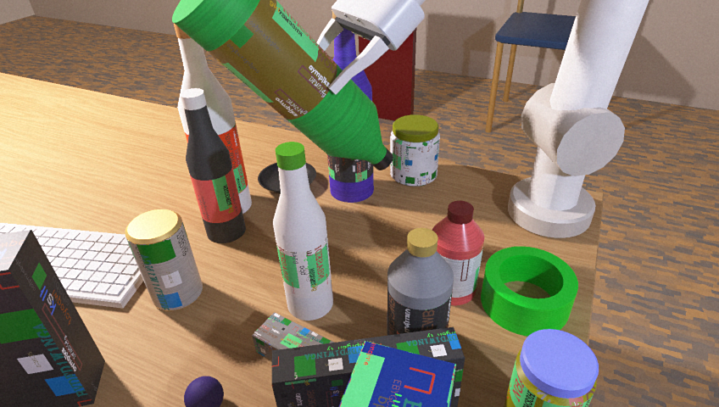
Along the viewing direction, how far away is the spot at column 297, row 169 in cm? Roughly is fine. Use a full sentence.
The picture puts the spot at column 297, row 169 at a depth of 50 cm.
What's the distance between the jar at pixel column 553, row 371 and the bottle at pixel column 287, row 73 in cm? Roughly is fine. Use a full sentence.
The bottle at pixel column 287, row 73 lies at a distance from the jar at pixel column 553, row 371 of about 38 cm.
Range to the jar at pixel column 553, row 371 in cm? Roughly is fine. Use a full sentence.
Looking through the camera, the jar at pixel column 553, row 371 is about 39 cm away.
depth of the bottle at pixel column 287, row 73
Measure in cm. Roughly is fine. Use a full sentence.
The bottle at pixel column 287, row 73 appears at a camera distance of 50 cm.
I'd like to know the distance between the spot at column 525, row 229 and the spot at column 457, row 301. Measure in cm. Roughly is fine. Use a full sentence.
Going straight from the spot at column 525, row 229 to the spot at column 457, row 301 covers 20 cm.
